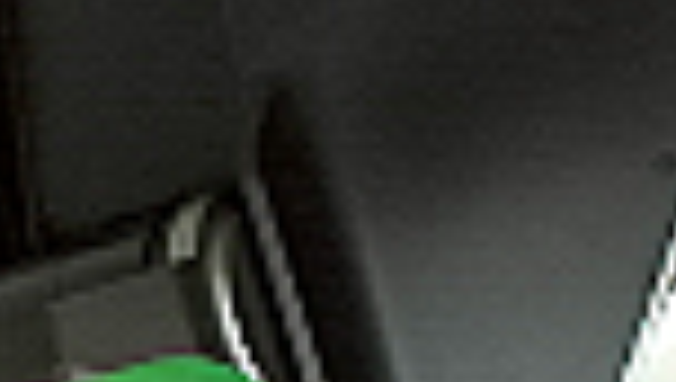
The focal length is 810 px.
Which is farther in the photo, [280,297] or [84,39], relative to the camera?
[84,39]

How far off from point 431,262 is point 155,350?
144 mm

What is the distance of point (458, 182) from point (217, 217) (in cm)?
12.0

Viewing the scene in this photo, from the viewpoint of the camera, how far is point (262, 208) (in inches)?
15.47

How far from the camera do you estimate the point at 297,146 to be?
0.43 m

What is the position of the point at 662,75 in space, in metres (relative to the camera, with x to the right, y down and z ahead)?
(0.143, -0.050, 0.390)

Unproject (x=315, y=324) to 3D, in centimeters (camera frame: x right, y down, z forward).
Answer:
(-1.2, 7.0, 42.0)

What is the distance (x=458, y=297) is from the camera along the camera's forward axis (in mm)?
404

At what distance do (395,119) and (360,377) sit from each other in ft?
0.44

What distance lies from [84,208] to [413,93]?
23.5cm

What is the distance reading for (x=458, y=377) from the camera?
401 mm

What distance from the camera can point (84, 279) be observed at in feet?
1.28

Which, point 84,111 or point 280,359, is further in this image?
point 84,111

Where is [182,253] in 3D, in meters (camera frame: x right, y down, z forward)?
(-0.073, 0.029, 0.370)

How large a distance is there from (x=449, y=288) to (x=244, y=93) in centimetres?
15.1

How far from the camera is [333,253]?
421mm

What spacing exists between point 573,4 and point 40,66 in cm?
34.5

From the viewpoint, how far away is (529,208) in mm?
401

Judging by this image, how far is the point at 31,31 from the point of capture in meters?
0.55

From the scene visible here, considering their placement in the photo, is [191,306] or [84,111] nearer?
[191,306]

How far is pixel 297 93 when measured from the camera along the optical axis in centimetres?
43.4
